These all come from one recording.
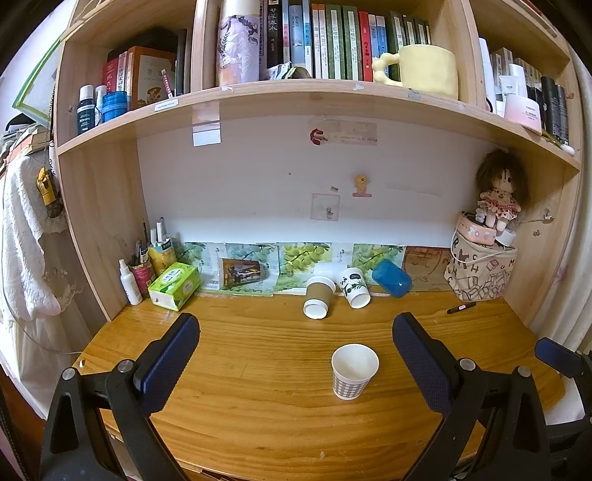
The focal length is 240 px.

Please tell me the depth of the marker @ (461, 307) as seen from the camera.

About 48.7 cm.

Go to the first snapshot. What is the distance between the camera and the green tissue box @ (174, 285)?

About 52.0 cm.

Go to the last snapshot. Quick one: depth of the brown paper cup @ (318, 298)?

About 50.0 cm.

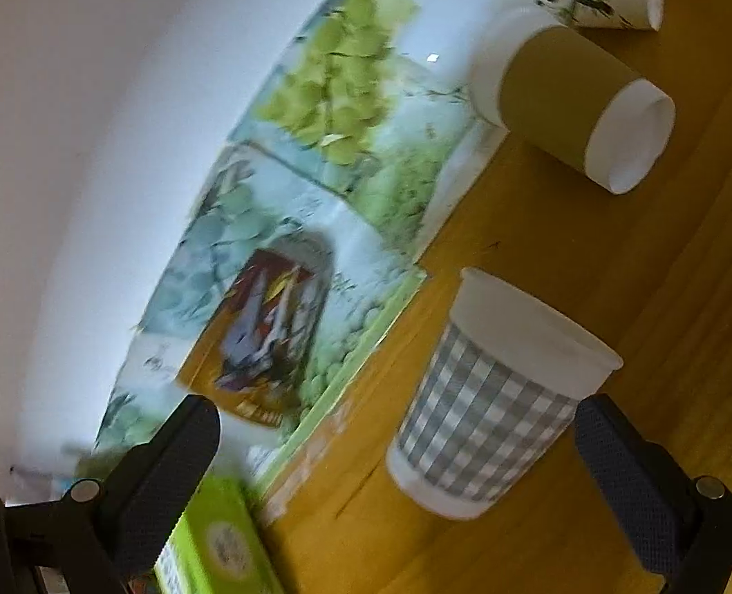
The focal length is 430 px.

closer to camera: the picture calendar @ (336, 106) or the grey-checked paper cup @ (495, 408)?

The grey-checked paper cup.

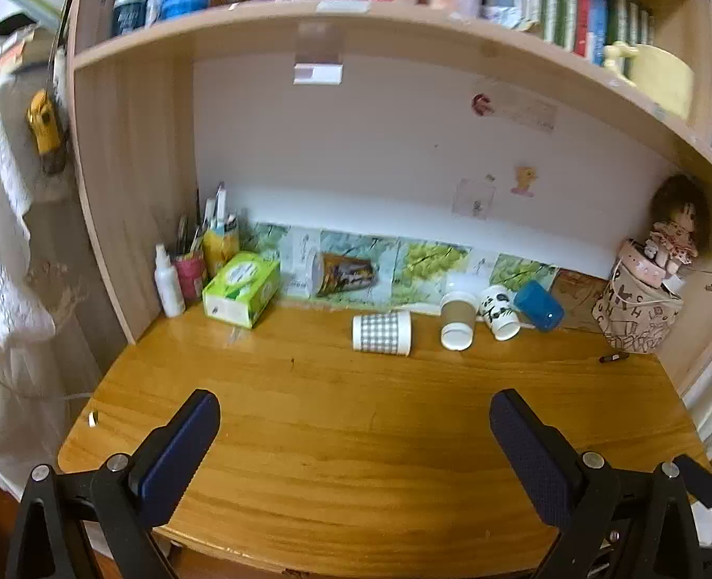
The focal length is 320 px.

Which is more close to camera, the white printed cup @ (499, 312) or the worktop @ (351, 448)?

The worktop.

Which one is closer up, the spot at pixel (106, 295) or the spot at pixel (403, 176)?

The spot at pixel (106, 295).

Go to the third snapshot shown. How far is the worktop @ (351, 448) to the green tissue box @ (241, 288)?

About 29.5 cm.

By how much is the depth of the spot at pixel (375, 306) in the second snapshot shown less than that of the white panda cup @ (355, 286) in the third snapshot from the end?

27.4 cm.

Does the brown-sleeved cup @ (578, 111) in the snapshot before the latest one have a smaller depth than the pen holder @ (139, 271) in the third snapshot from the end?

Yes.

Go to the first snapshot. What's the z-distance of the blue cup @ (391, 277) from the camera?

About 57.9 cm.

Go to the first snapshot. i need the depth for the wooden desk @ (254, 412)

About 30.0 cm.

